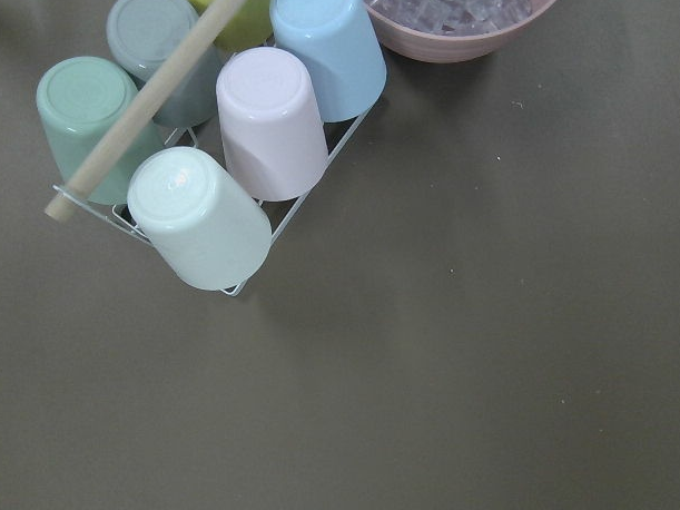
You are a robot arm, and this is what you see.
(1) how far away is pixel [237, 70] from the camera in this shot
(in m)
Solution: Roughly 0.308m.
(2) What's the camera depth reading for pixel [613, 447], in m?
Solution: Roughly 0.417m.
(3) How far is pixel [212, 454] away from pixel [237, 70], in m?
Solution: Roughly 0.302m.
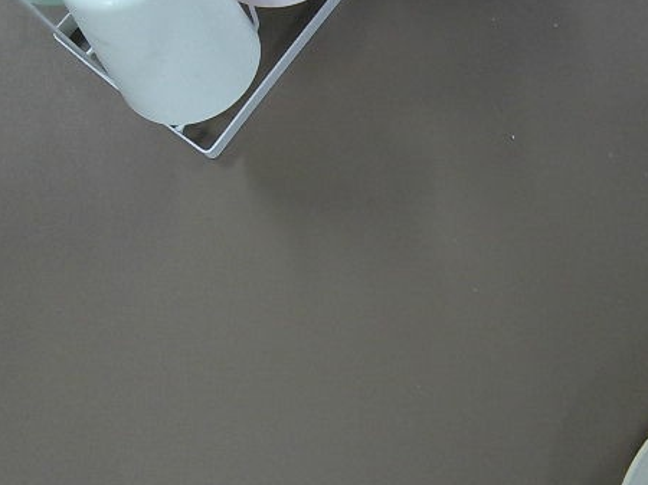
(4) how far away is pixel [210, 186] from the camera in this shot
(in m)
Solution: Roughly 0.426m.
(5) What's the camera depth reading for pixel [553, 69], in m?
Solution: Roughly 0.411m.
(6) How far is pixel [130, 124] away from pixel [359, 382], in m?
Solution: Roughly 0.219m.
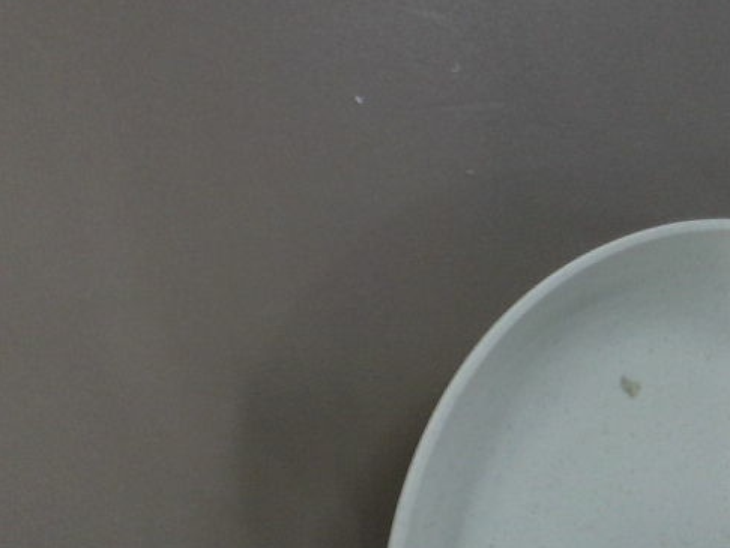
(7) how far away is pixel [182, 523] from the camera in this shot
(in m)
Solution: Roughly 0.165m.
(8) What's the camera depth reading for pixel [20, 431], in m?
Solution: Roughly 0.159m.
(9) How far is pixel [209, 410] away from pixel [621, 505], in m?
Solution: Roughly 0.109m.
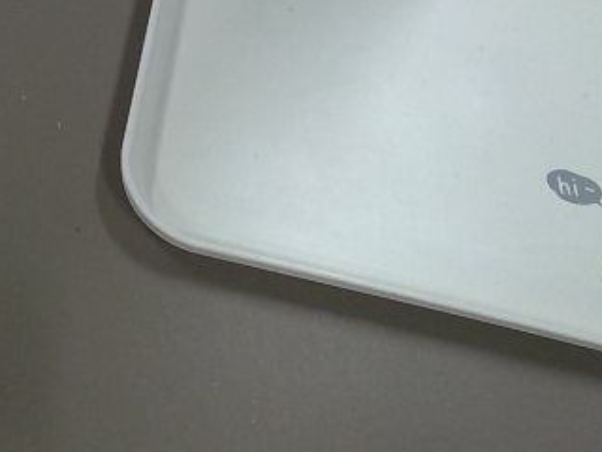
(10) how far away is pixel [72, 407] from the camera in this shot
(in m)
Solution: Roughly 0.289m.
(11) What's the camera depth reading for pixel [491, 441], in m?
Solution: Roughly 0.343m.
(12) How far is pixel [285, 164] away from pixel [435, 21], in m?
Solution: Roughly 0.118m.
